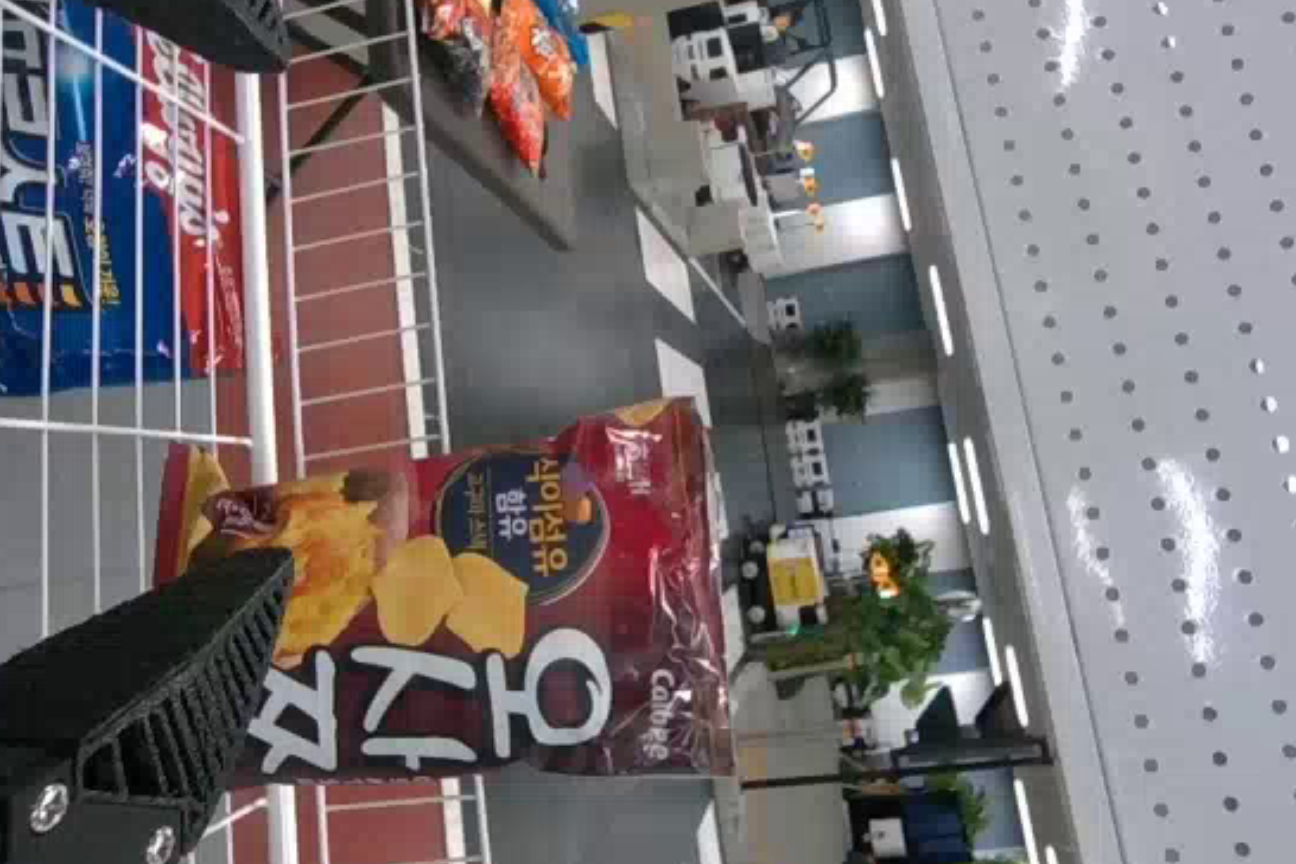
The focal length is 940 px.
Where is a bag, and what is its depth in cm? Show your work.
Position in the image: (502, 606)
Edge pixels: (429, 458), (450, 773)
Size in pixels = sqrt((450 - 429)^2 + (773 - 458)^2) = 316 px
Real size: about 12.3 cm
Depth = focal length * real size / size in pixels = 940 * 12.3 / 316 = 36.6 cm
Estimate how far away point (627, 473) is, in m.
0.399
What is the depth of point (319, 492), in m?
0.381
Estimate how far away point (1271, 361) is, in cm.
36.9
